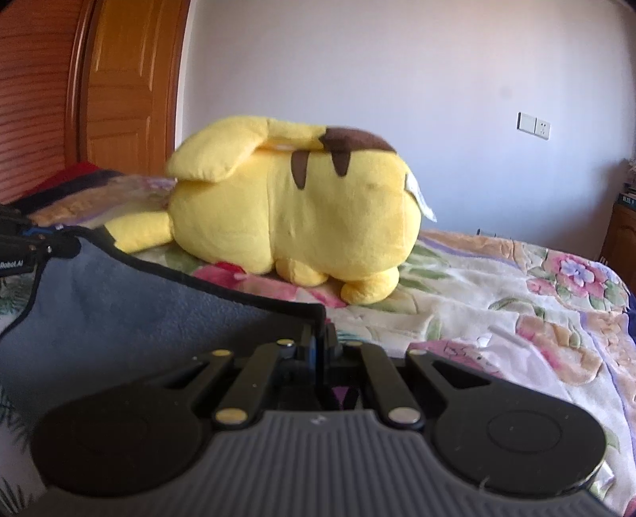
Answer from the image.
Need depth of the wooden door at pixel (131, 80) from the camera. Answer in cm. Somewhere near 104.7 cm.
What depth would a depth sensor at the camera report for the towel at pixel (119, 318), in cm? Close to 16.1 cm.
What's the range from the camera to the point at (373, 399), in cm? 6.4 cm, roughly.
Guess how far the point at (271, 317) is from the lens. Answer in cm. About 15.8 cm from the camera.
